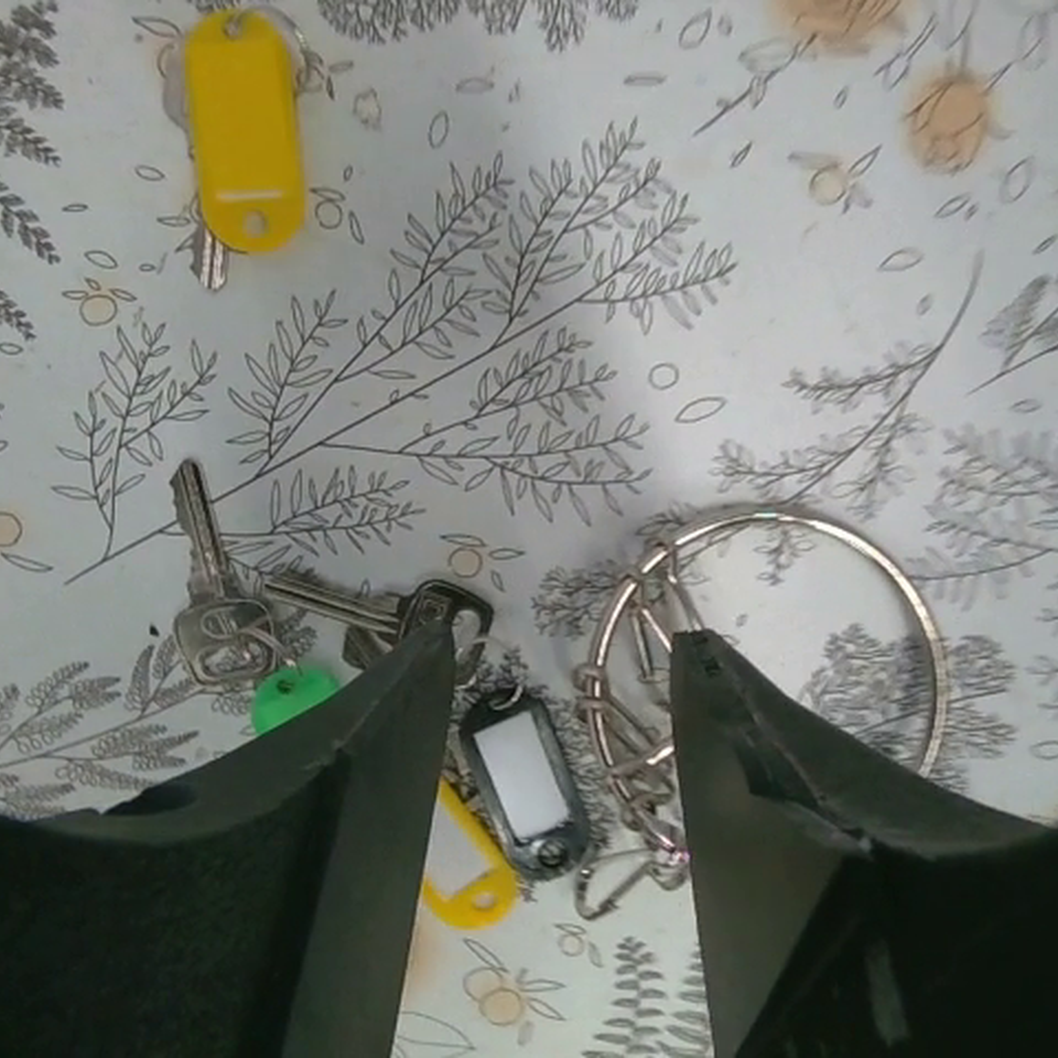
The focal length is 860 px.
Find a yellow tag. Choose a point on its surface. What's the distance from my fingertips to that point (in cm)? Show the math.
Where the fingertips would meet: at (556, 648), depth ~ 14.9 cm
Yellow tag: at (245, 122), depth ~ 18.0 cm
Forward = object depth - fingertip depth = 18.0 - 14.9 = 3.1 cm
Right of the fingertips ~ -6.7 cm
Down from the fingertips ~ -10.7 cm
Distance = sqrt(forward**2 + right**2 + down**2) = sqrt(3.1**2 + (-6.7)**2 + (-10.7)**2) = 13.0 cm
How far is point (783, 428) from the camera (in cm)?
19.7
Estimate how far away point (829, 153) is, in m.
0.189
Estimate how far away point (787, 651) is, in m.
0.204
